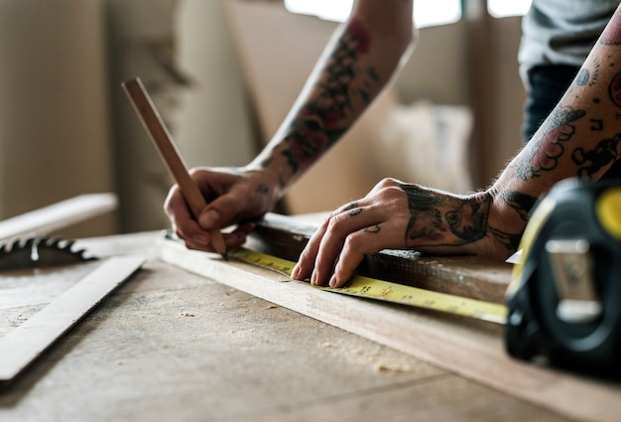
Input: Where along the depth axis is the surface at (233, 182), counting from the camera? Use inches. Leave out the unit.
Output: 37.8
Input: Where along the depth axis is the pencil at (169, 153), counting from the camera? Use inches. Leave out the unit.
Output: 35.3
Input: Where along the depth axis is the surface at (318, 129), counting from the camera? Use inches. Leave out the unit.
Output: 40.8
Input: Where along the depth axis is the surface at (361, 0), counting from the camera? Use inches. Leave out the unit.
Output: 41.4
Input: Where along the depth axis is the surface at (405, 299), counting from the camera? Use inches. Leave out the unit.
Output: 26.4
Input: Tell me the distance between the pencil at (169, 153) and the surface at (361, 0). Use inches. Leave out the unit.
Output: 11.0
